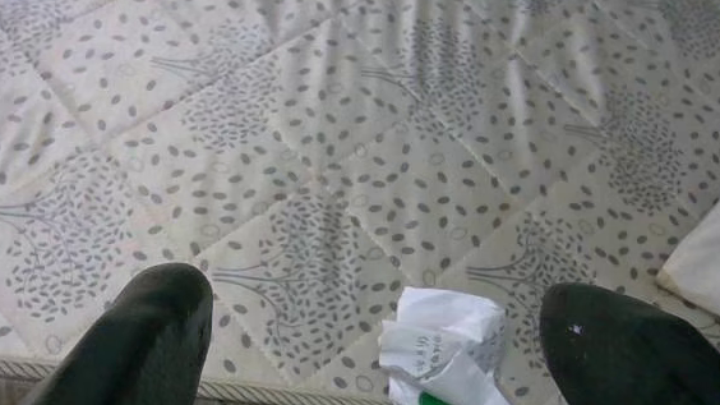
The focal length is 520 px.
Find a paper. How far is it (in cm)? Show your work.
Position in the image: (441, 350)
Edges: (390, 381), (500, 355)
Size in the image = √((500 - 390)² + (381 - 355)²) = 113 px
True size ≈ 6.9 cm
Distance = focal length × true size / size in the image = 520 × 6.9 / 113 = 31.8 cm
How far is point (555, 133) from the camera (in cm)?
38.5
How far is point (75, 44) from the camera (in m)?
0.365
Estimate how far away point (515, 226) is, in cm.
35.5
